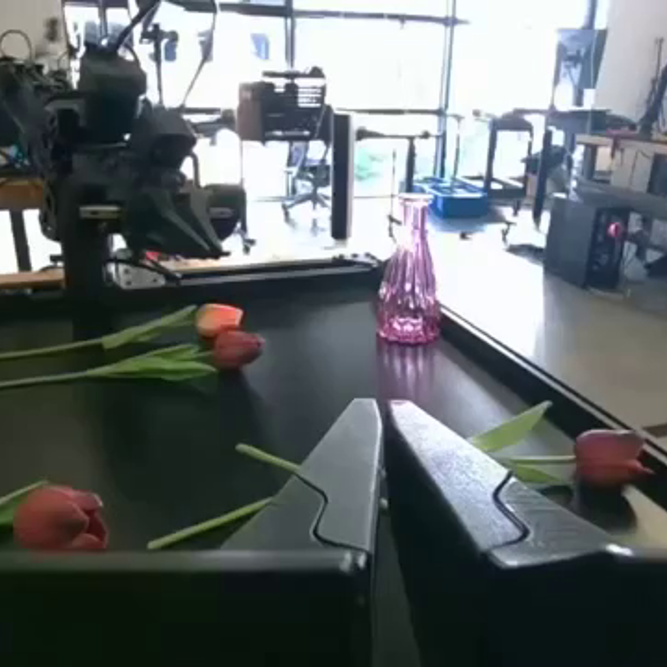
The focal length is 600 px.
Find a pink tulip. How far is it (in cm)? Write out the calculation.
Location: (608, 451)
Endpoints: (613, 432), (613, 486)
Span in pixels = 486 - 432 = 54 px
Real span ≈ 3.4 cm
Depth = focal length × real span / span in pixels = 600 × 3.4 / 54 = 37.8 cm
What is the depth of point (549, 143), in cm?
430.6
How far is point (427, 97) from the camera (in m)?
4.84
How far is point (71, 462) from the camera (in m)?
0.41
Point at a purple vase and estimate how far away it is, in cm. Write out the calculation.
Location: (406, 315)
Endpoints: (409, 195), (409, 343)
Span in pixels = 343 - 195 = 148 px
Real span ≈ 14.8 cm
Depth = focal length × real span / span in pixels = 600 × 14.8 / 148 = 60.0 cm
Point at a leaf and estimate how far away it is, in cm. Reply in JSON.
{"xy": [514, 428], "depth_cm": 42.8}
